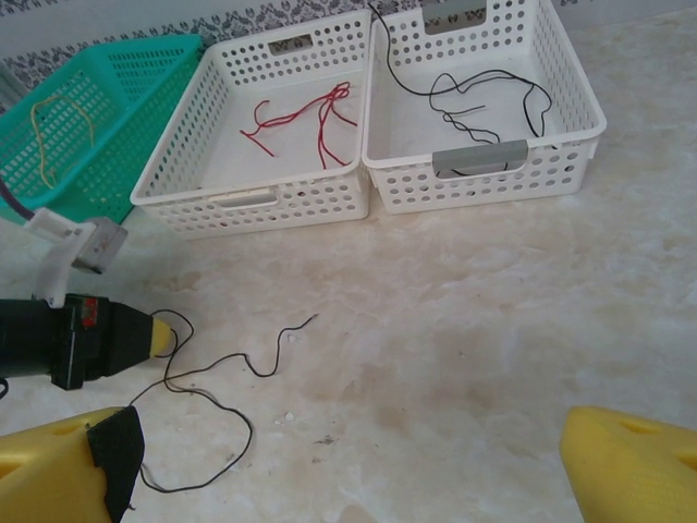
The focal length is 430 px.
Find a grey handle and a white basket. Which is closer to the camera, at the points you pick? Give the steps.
Grey handle: at (509, 151), depth ≈ 36.1 cm
White basket: at (199, 158), depth ≈ 58.3 cm
Comparison: 36.1 < 58.3
Closer: grey handle
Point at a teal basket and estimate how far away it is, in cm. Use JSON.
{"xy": [129, 82], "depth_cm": 73.0}
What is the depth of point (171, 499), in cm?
33.7
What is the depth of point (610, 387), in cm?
30.8
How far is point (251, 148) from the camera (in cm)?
59.5
